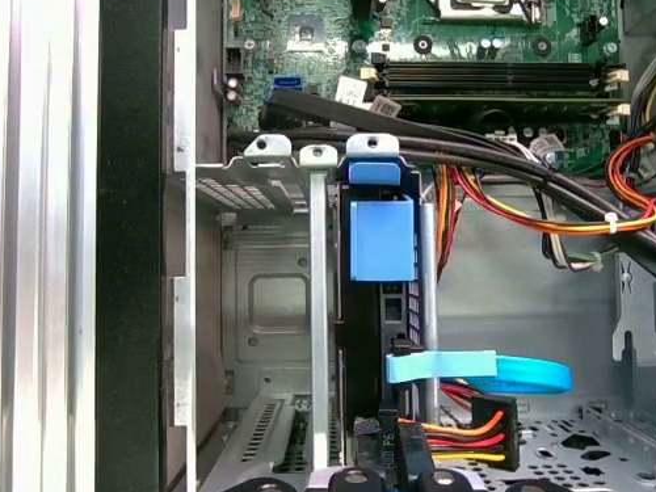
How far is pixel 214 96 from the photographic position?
295 millimetres

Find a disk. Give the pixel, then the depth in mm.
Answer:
[378, 311], 173 mm

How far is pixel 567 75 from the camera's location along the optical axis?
0.304 metres

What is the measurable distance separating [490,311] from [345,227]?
0.184 m

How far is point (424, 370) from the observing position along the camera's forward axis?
0.158m

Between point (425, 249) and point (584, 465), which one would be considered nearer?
point (425, 249)

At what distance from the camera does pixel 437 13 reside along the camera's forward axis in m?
0.311

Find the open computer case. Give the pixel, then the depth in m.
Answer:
[137, 179], 0.154 m

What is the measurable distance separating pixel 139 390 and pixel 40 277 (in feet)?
0.706

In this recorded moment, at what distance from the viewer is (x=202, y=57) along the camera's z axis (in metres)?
0.271

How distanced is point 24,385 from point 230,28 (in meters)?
0.250

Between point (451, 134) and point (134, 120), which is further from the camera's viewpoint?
point (451, 134)

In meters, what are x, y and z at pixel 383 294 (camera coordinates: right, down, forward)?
(0.019, 0.016, 0.174)

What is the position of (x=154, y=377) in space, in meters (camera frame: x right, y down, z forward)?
(-0.050, 0.038, 0.152)

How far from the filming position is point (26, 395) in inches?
12.80

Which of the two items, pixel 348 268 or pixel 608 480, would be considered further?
pixel 608 480

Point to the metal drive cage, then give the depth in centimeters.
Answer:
[319,297], 17.0 centimeters

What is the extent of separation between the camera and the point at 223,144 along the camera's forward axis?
30.8 cm

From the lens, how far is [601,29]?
0.307m

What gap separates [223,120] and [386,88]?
99 mm

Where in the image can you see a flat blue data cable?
(490, 370)
